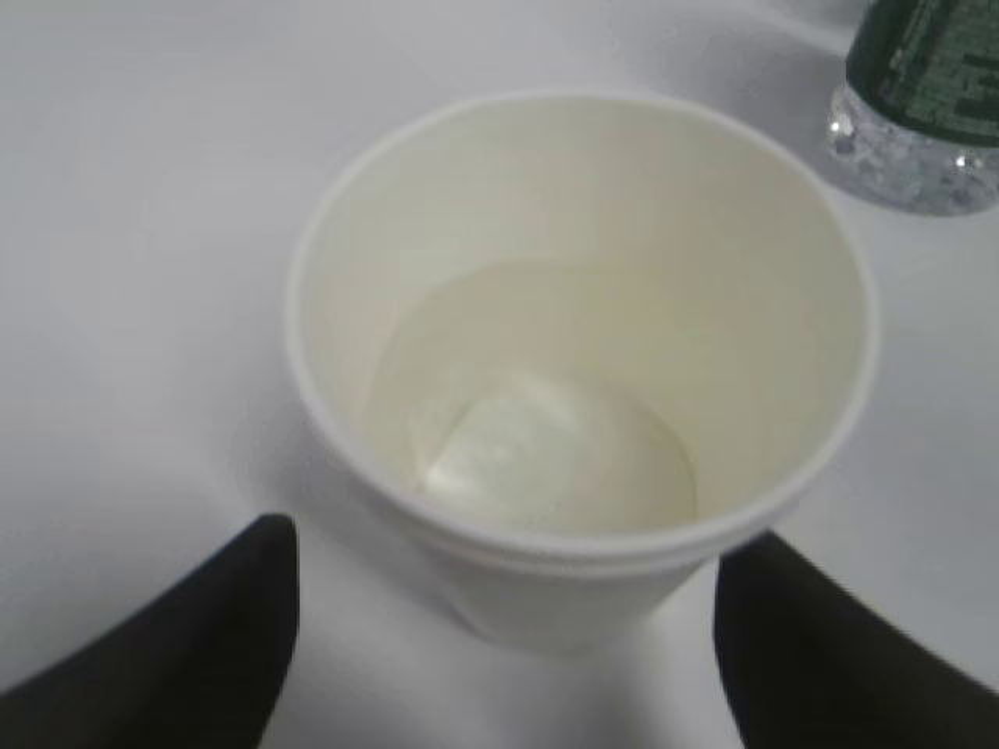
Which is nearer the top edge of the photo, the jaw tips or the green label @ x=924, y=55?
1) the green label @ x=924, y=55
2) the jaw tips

1

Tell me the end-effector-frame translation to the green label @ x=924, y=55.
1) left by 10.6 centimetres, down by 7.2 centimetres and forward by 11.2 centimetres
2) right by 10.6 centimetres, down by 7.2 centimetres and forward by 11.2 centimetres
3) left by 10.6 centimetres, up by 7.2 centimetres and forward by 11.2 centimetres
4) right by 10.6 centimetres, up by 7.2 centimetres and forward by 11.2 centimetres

4

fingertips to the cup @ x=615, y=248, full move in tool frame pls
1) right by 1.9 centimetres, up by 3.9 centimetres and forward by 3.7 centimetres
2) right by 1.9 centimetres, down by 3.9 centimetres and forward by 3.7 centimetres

1

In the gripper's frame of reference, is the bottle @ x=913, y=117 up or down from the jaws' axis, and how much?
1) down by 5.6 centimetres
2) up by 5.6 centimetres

2

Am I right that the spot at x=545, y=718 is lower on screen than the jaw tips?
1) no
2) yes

2

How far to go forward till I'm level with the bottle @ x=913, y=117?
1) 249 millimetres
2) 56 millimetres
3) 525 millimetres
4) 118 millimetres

4

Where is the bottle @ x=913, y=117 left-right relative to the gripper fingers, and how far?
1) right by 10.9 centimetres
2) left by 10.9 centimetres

1

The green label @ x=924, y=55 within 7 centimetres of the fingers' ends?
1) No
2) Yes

1

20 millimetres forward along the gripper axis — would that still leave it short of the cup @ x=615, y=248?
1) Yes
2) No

1

